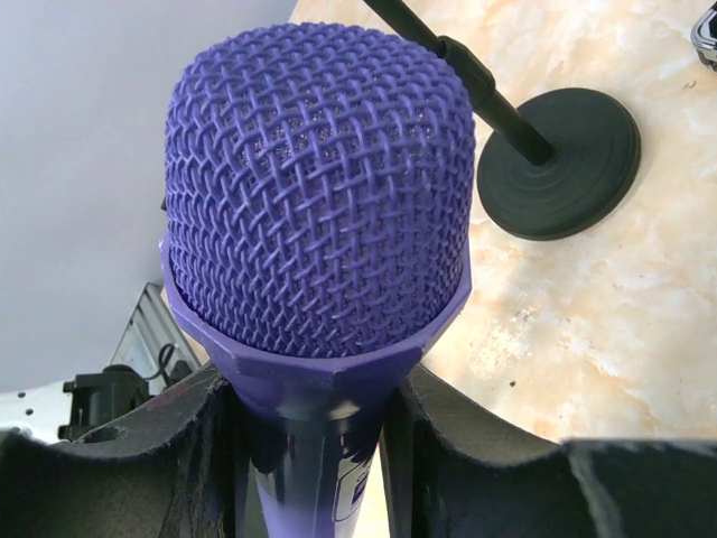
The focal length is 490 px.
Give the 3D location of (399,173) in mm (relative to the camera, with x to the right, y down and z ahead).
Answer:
(5, -12, 62)

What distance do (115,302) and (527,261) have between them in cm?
67.1

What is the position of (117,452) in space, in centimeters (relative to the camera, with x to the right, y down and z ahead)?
(-2.9, 2.2, 5.6)

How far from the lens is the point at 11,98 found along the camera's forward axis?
22.89 inches

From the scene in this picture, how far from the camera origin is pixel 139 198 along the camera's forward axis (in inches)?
28.56

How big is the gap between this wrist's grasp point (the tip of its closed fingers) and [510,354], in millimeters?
229

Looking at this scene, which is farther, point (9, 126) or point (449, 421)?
point (9, 126)

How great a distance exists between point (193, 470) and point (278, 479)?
0.043m

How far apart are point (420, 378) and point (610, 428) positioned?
23.7cm

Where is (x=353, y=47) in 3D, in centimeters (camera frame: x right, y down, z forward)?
(-0.1, -3.0, 6.5)

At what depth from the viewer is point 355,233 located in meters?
0.064

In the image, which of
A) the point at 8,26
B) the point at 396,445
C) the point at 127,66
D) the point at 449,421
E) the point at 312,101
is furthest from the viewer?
the point at 127,66

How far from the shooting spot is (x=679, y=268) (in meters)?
0.286

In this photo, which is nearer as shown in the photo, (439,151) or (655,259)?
(439,151)

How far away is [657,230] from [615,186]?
0.036 meters

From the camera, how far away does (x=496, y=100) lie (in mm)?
282

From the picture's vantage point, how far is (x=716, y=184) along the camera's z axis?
28.5 centimetres

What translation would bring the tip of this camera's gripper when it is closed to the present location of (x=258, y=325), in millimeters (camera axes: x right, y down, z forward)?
(-2, -13, -78)

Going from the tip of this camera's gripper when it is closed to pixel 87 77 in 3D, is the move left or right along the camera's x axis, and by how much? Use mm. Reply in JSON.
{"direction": "left", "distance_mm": 347}

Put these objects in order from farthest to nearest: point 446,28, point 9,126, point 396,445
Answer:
point 9,126 > point 446,28 > point 396,445

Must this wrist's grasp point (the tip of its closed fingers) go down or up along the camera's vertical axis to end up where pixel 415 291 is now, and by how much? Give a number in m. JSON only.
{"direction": "up", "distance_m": 0.018}

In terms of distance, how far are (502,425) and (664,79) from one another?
1.080 feet

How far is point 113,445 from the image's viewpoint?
0.064 metres

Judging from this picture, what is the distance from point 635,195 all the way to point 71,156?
2.206 feet

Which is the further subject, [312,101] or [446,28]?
[446,28]

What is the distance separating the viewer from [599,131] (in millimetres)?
325

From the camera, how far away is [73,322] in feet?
2.445
